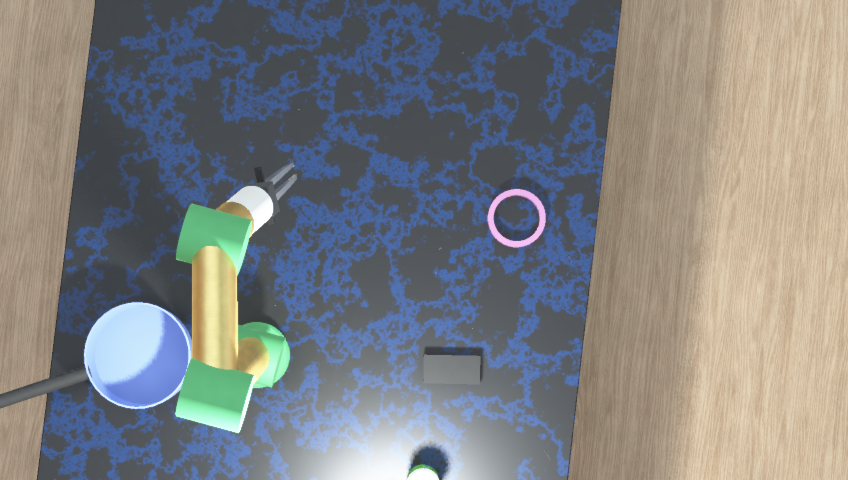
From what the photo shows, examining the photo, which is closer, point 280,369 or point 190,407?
point 190,407

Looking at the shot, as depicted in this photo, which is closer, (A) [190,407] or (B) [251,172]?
(A) [190,407]

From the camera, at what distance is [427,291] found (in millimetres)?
4150

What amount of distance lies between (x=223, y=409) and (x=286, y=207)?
79.9 cm

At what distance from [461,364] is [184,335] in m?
0.455

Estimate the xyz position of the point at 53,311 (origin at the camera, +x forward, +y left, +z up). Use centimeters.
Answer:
(477.5, 69.8, -13.5)

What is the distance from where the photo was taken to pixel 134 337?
414.1 centimetres

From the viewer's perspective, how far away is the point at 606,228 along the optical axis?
4785mm

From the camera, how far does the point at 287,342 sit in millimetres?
4133

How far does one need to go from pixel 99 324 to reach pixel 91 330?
0.096ft

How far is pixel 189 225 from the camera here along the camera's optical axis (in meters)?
3.523

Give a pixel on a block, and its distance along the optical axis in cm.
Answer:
(451, 369), 411.7 cm

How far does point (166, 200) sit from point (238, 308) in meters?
0.213

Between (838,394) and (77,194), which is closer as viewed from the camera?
(77,194)

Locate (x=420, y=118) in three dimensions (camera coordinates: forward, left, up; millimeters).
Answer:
(4162, 6, 199)

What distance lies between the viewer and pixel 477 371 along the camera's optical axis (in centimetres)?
411.7

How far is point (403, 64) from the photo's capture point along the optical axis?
13.667 ft

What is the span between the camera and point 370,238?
4.153 meters
